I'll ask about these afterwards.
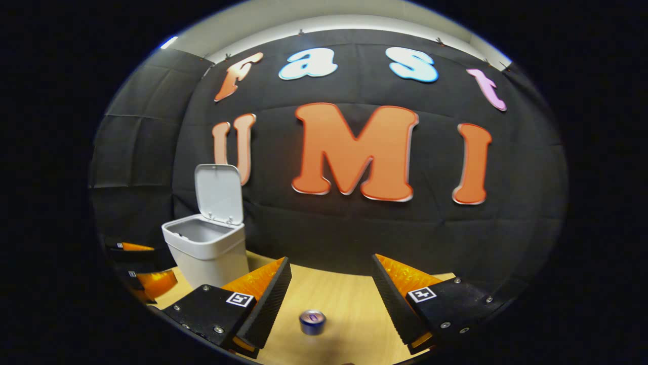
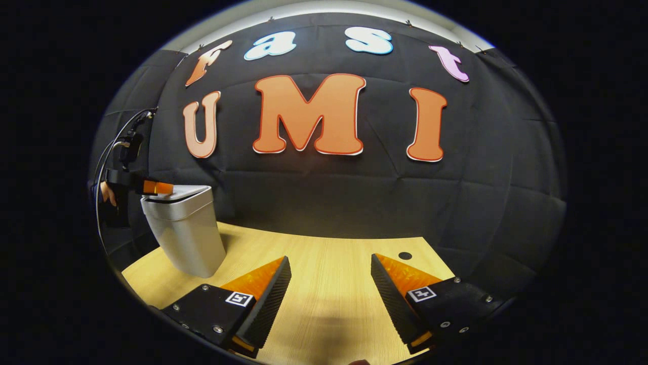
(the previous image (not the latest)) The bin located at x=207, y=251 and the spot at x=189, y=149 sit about 70 cm from each other.
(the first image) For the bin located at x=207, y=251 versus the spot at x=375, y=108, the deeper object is the spot at x=375, y=108.
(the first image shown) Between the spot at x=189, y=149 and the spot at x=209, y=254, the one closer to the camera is the spot at x=209, y=254.
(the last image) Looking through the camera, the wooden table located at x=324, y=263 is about 49 cm away.
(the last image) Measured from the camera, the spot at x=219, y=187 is 56 cm away.
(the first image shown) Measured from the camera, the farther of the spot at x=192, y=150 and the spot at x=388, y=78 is the spot at x=192, y=150.
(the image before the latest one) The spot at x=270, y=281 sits 9 cm from the camera.
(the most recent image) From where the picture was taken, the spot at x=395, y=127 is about 44 cm away.
